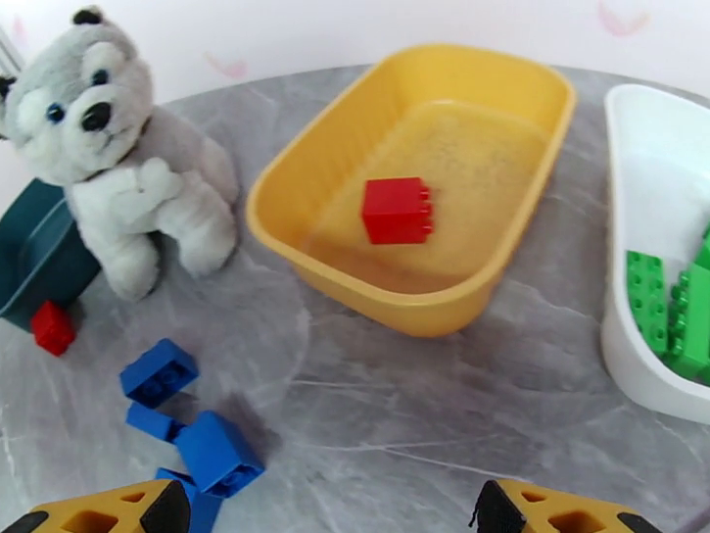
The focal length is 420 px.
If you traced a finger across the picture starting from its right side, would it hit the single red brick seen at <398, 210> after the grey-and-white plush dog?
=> no
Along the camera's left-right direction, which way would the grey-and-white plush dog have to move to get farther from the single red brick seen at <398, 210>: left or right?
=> left
